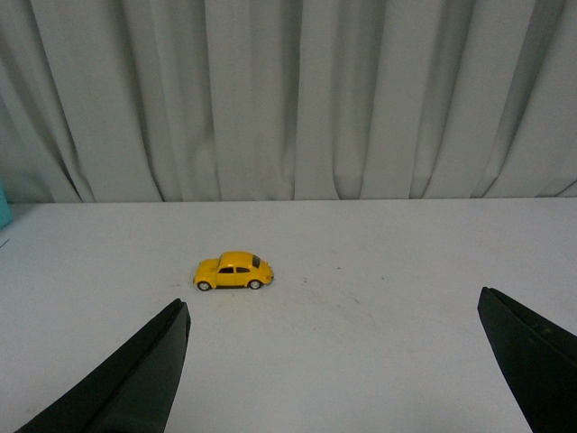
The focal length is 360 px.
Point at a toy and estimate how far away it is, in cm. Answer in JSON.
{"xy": [237, 268], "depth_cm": 45.5}
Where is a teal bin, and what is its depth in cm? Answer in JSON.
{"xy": [4, 212], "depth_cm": 63.1}
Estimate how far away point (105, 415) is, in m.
0.064
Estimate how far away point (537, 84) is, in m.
0.546
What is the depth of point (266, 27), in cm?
49.8
